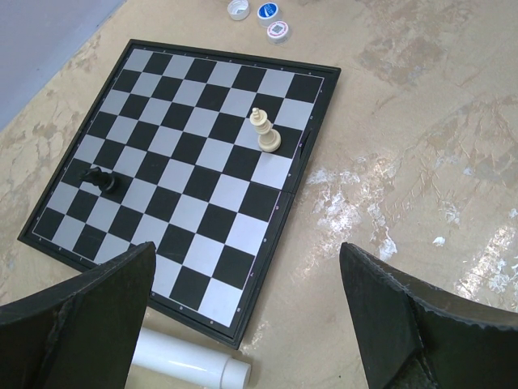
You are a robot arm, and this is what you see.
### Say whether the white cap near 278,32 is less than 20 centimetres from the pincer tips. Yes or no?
no

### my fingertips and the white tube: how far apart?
~20 centimetres

